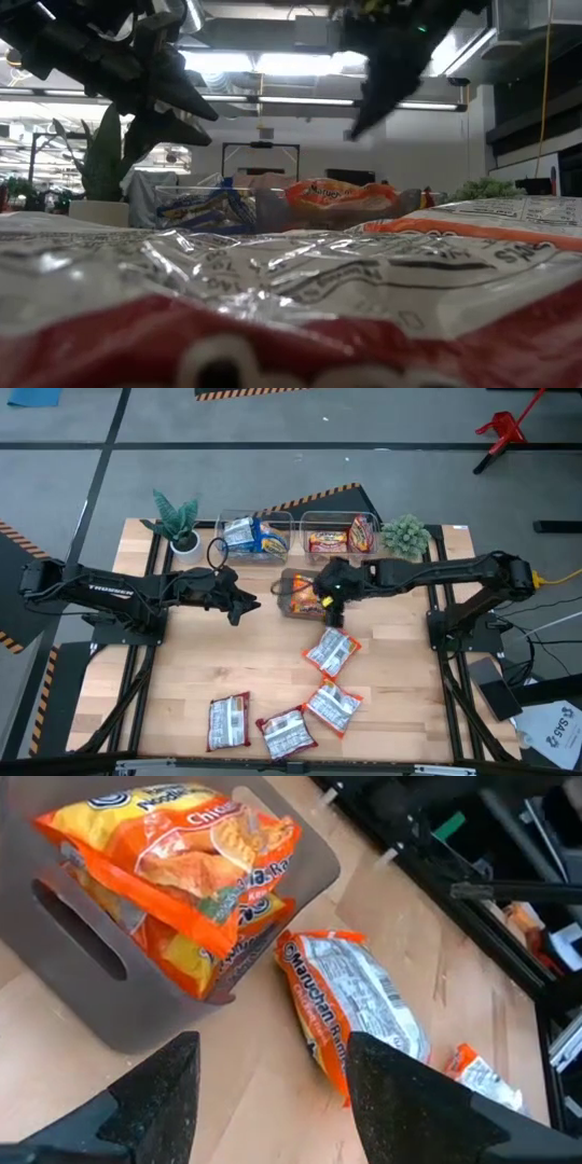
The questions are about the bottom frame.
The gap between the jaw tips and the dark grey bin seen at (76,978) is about 14.3 cm.
